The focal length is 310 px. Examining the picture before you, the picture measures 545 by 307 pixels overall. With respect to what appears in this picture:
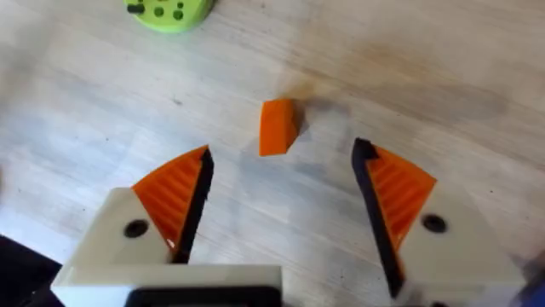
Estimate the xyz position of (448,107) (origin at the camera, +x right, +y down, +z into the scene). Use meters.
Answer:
(0.157, -0.038, 0.285)

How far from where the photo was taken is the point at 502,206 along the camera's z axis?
285 mm

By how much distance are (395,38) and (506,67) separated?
99 millimetres

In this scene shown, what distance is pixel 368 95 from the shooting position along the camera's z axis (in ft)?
0.964

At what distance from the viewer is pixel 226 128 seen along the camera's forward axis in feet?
1.034

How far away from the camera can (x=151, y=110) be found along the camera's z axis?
12.80 inches

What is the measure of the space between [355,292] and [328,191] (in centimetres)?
10.6

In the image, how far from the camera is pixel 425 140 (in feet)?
0.950

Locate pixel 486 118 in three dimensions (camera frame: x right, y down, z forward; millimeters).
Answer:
(190, -28, 281)

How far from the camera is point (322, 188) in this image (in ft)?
1.006

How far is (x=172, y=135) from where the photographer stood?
32.4 centimetres

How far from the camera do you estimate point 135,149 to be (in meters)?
0.330

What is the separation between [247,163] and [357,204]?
0.115m

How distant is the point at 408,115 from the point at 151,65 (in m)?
0.260

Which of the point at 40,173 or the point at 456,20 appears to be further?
the point at 40,173

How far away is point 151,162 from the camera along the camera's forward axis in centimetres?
32.9

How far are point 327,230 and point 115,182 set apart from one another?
230mm

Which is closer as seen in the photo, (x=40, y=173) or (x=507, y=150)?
(x=507, y=150)

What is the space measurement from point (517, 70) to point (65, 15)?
44.7 centimetres

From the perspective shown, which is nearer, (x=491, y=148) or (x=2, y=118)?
(x=491, y=148)

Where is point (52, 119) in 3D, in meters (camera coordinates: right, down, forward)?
(-0.245, -0.032, 0.341)
